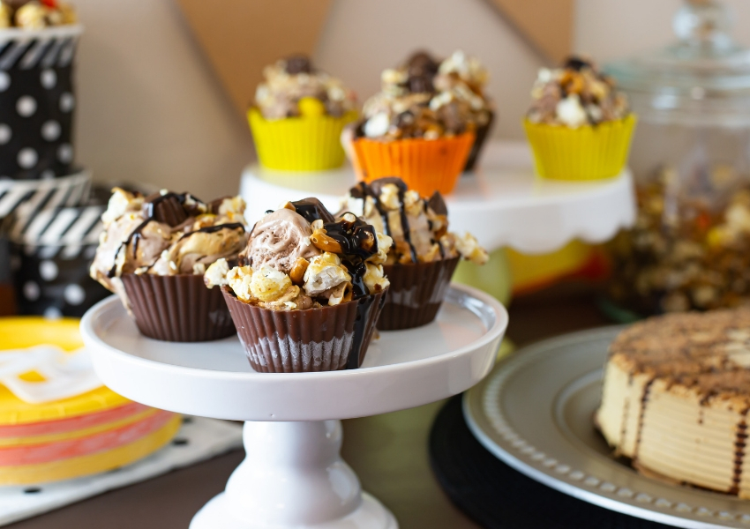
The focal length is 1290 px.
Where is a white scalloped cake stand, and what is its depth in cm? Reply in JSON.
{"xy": [483, 199], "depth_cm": 85.3}
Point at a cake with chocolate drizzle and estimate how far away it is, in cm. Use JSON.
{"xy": [306, 288], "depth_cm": 59.2}
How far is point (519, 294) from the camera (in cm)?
114.7
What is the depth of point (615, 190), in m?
0.895
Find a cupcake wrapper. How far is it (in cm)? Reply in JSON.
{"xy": [299, 336], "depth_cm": 60.0}
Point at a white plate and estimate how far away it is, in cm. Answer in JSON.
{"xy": [300, 394], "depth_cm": 58.3}
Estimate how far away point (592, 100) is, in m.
0.914
